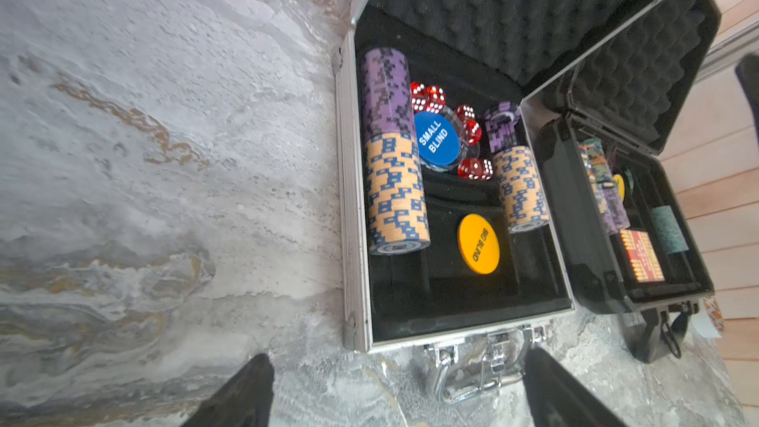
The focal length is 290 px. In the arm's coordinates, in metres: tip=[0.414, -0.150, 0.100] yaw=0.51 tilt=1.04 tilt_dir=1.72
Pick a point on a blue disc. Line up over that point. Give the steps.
Blue disc: pixel (439, 143)
Spot straight below the gripper: (322, 359)
Gap right in the image ≈ 0.069 m
Gap up in the image ≈ 0.146 m
Image right, in the arm's axes = (cos(yaw), sin(yaw)) = (cos(0.51), sin(0.51)) = (0.873, 0.488)
Image up, in the arm's axes = (-sin(yaw), cos(yaw)) = (-0.488, 0.873)
Move = gap right × image right + gap up × image up = 0.069 × (0.873, 0.488) + 0.146 × (-0.488, 0.873) = (-0.011, 0.161) m
Goal = tip + move = (0.414, -0.150) + (-0.011, 0.161) = (0.403, 0.011) m
Distance to move = √((-0.011)² + 0.161²) = 0.161 m
Lined up already (within 0.02 m)? 0.161 ≥ 0.02, so no
